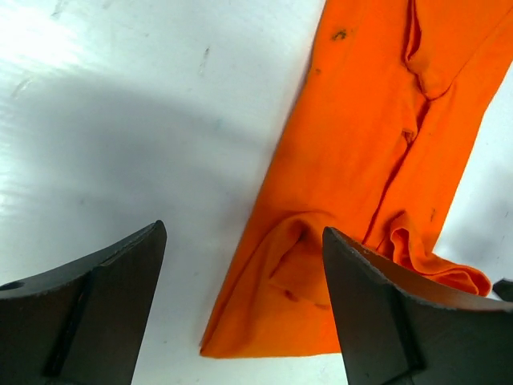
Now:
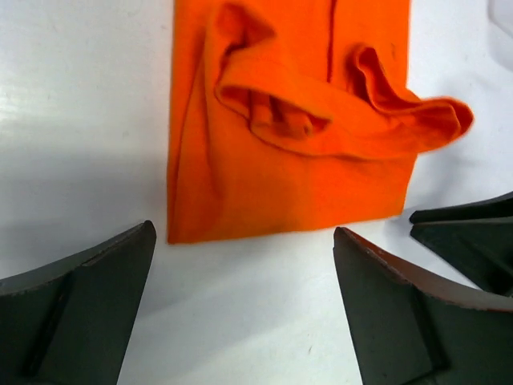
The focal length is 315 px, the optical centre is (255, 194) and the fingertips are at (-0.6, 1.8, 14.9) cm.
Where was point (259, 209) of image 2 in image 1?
[277, 341]
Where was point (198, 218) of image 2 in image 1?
[229, 344]
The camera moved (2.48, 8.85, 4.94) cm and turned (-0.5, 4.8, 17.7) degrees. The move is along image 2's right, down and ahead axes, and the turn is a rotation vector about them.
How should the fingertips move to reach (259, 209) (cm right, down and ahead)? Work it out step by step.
In image 1: (277, 341)
Lens distortion: small
Without the rotation = (277, 341) rotated by (0.5, -4.8, -17.7) degrees = (294, 327)
Disparity in y = 327 − 209 = 118 px
Pixels from centre = 327 − 194 = 133 px
Depth = (focal length × move down − pixels from centre × move ahead) / disparity = (315 × 8.85 − 133 × 4.94) / 118 = (2787.75 − 657.02) / 118 = 2130.73 / 118 = 18.1 cm
Right of the camera = (x − centre x) × depth / focal length = (259 − 255) × 18.1 / 315 = 0.2 cm
Down from the camera = (y − centre y) × depth / focal length = (209 − 194) × 18.1 / 315 = 0.9 cm
From the fingertips = (right, down, depth) − fingertips = (0.2, 0.9, 18.1) − (-0.6, 1.8, 14.9) = (0.8, -0.9, 3.2) cm
Between the fingers? no
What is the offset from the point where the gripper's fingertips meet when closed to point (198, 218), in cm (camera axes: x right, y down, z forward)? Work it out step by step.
In image 1: (229, 344)
Lens distortion: small
Without the rotation = (229, 344) rotated by (0.5, -4.8, -17.7) degrees = (249, 346)
Disparity in y = 346 − 218 = 128 px
Pixels from centre = 346 − 194 = 152 px
Depth = (focal length × move down − pixels from centre × move ahead) / disparity = (315 × 8.85 − 152 × 4.94) / 128 = (2787.75 − 750.88) / 128 = 2036.87 / 128 = 15.9 cm
Right of the camera = (x − centre x) × depth / focal length = (198 − 255) × 15.9 / 315 = -2.9 cm
Down from the camera = (y − centre y) × depth / focal length = (218 − 194) × 15.9 / 315 = 1.2 cm
From the fingertips = (right, down, depth) − fingertips = (-2.9, 1.2, 15.9) − (-0.6, 1.8, 14.9) = (-2.3, -0.6, 1.0) cm
Between the fingers? maybe
